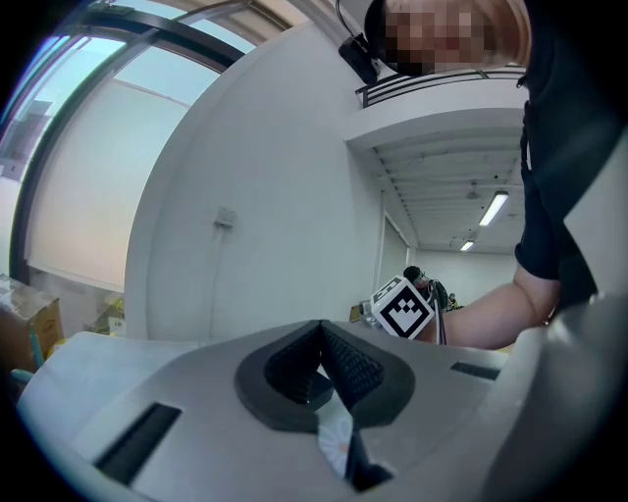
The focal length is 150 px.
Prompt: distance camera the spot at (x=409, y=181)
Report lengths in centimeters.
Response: 250.8 cm

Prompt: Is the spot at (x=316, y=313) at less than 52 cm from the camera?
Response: no

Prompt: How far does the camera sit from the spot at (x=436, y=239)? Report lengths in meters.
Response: 4.870 m

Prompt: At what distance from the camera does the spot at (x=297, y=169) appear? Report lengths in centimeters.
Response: 100.3 cm

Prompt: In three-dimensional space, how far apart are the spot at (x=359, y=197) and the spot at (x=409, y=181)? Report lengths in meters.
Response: 1.628 m

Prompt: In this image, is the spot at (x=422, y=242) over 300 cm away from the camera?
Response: yes

